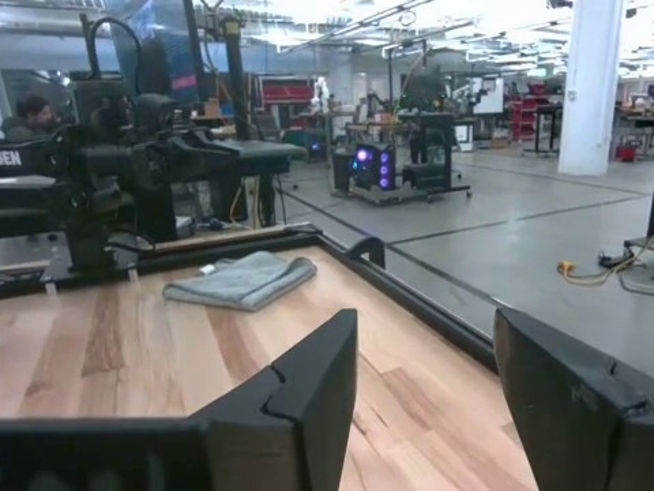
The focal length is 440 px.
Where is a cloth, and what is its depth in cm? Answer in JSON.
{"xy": [248, 281], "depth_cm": 62.7}
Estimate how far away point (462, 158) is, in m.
6.382
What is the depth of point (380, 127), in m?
4.777
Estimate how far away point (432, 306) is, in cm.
53.9
